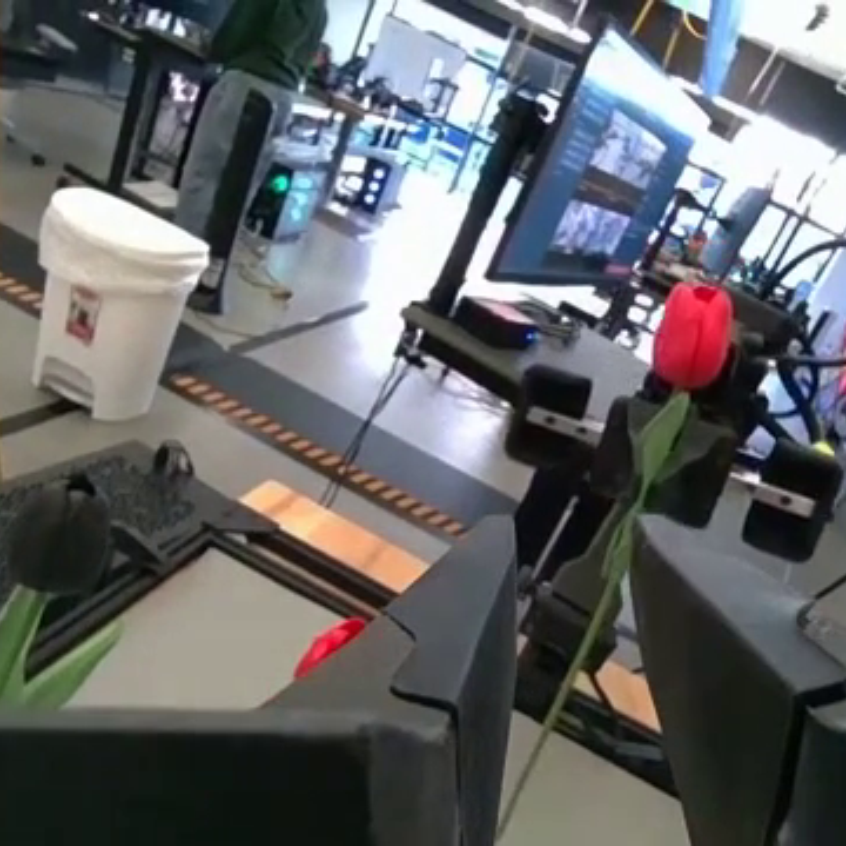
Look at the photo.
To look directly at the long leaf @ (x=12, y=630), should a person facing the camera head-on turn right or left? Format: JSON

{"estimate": "right"}

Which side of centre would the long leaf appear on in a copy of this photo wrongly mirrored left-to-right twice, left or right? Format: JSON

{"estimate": "left"}

